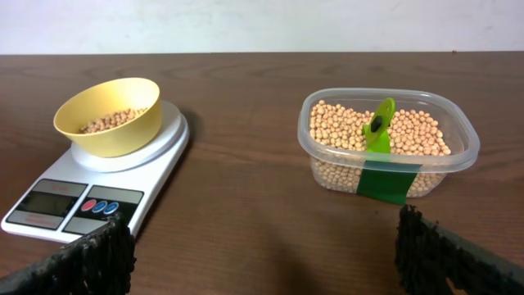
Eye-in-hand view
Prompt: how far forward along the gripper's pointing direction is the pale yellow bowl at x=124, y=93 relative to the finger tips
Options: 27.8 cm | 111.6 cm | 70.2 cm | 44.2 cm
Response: 27.8 cm

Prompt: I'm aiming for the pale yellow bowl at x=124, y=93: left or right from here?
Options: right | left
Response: left

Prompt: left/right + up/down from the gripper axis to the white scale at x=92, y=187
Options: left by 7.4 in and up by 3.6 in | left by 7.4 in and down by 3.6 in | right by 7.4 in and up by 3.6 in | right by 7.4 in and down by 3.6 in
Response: left by 7.4 in and down by 3.6 in

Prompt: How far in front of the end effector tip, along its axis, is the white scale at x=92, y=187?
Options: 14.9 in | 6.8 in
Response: 6.8 in

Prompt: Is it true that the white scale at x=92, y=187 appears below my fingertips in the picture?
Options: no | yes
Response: no

